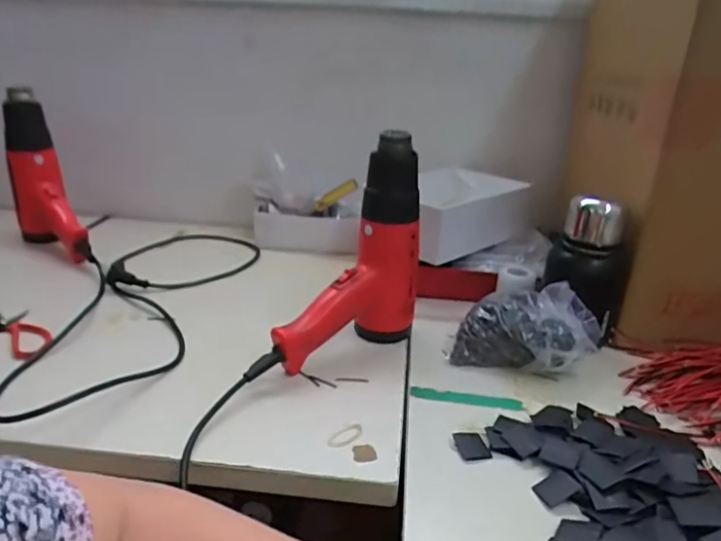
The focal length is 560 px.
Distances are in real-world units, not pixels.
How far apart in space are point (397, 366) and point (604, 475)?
0.767ft

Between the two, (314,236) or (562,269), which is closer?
(562,269)

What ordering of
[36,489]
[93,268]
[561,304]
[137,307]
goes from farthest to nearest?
[93,268], [137,307], [561,304], [36,489]

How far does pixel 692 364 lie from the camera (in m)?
0.597

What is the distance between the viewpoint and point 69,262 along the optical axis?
0.823m

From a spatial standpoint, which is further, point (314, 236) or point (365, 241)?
point (314, 236)

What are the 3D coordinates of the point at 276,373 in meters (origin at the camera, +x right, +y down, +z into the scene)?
(-0.088, 0.108, 0.589)

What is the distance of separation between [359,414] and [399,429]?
43mm

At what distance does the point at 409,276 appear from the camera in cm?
64.1

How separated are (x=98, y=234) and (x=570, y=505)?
0.895 m

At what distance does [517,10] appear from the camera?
3.752 feet

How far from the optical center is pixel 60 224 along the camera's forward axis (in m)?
0.833

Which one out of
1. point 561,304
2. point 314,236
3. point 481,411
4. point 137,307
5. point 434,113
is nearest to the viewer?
point 481,411

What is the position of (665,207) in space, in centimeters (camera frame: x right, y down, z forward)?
(33.1, -6.8, 60.6)

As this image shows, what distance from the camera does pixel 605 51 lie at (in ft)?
2.429

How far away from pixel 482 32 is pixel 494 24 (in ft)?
0.099

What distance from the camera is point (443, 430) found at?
0.521 m

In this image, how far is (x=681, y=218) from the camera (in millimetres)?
610

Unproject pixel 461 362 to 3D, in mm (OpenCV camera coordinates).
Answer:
(115, 104, 631)

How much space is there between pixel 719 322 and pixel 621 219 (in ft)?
0.576

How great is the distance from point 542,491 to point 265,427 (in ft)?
0.820

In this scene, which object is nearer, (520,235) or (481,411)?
(481,411)

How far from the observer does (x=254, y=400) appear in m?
0.557
